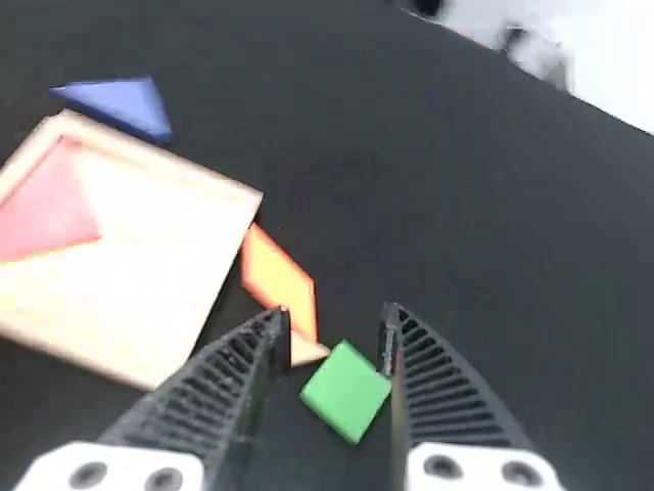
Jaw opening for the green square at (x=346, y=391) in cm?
3.7cm.
